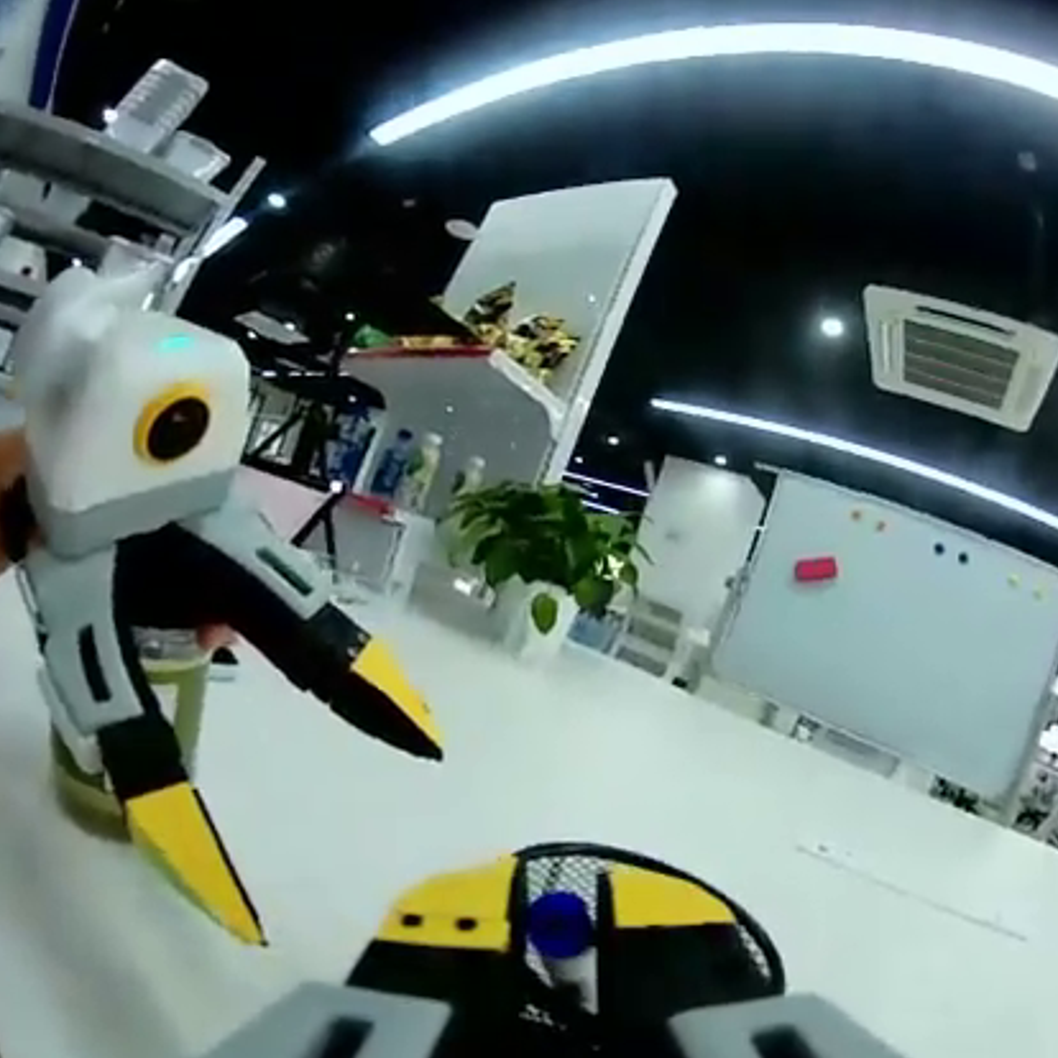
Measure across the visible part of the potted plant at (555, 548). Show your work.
Actual size ≈ 26.1 cm
Opposite edges: (488, 584), (617, 516)
Size in the image = sqrt((617 - 488)^2 + (584 - 516)^2) = 146 px
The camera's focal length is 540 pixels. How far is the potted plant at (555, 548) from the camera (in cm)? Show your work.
Depth = focal length * actual size / size in the image = 540 * 26.1 / 146 = 96.5 cm
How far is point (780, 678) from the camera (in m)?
1.30
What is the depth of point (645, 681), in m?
1.18
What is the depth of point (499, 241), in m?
1.45
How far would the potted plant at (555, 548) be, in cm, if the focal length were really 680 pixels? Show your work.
Depth = focal length * actual size / size in the image = 680 * 26.1 / 146 = 121.6 cm
